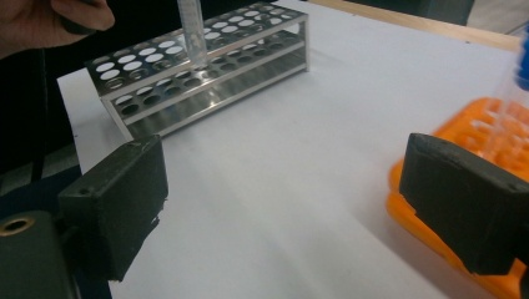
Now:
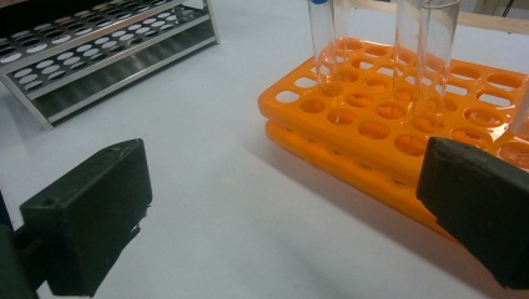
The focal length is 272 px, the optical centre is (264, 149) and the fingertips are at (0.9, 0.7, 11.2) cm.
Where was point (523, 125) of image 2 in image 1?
out of view
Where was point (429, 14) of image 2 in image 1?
out of view
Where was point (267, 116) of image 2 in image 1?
[392, 188]
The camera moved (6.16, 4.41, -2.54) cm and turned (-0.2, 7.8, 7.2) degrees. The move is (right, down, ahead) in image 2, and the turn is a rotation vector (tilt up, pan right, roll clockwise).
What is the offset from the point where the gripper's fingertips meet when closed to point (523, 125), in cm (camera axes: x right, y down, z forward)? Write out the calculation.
In image 1: out of view, so can't triangulate
Depth by eye ≈ 14.2 cm
Right of the camera ≈ 13.7 cm
Down from the camera ≈ -1.3 cm
From the fingertips = (right, down, depth) - fingertips = (13.7, -1.3, 14.2) - (0.9, 0.7, 11.2) = (12.8, -2.0, 3.0) cm
Is that point where the fingertips would close? no
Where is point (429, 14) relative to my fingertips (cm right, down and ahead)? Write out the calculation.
In image 1: out of view, so can't triangulate
Depth by eye ≈ 12.2 cm
Right of the camera = (x - centre x) × depth / focal length = (429 - 264) × 12.2 / 272 = 7.4 cm
Down from the camera = (y - centre y) × depth / focal length = (14 - 149) × 12.2 / 272 = -6.1 cm
From the fingertips = (right, down, depth) - fingertips = (7.4, -6.1, 12.2) - (0.9, 0.7, 11.2) = (6.5, -6.8, 1.0) cm
Is that point where the fingertips would close? no
